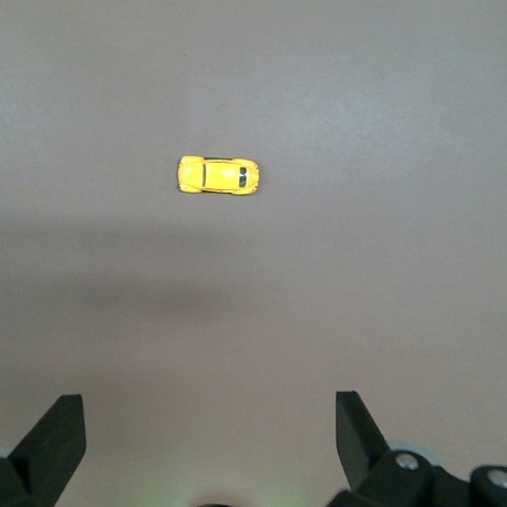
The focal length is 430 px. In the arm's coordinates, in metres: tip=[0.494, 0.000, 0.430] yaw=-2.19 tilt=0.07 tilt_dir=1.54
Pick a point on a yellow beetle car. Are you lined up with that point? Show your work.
Yellow beetle car: pixel (200, 174)
Spot straight below the gripper: (248, 237)
Gap right in the image ≈ -0.057 m
Gap up in the image ≈ 0.086 m
Image right, in the arm's axes = (cos(yaw), sin(yaw)) = (cos(-2.19), sin(-2.19)) = (-0.580, -0.814)
Image up, in the arm's axes = (-sin(yaw), cos(yaw)) = (0.814, -0.580)
Move = gap right * image right + gap up * image up = -0.057 * (-0.580, -0.814) + 0.086 * (0.814, -0.580) = (0.103, -0.003) m
New position = tip + move = (0.494, 0.000) + (0.103, -0.003) = (0.597, -0.003) m
Distance to move = sqrt(0.103^2 + (-0.003)^2) = 0.103 m
Lined up (within 0.02 m)? 0.103 >= 0.02, so no
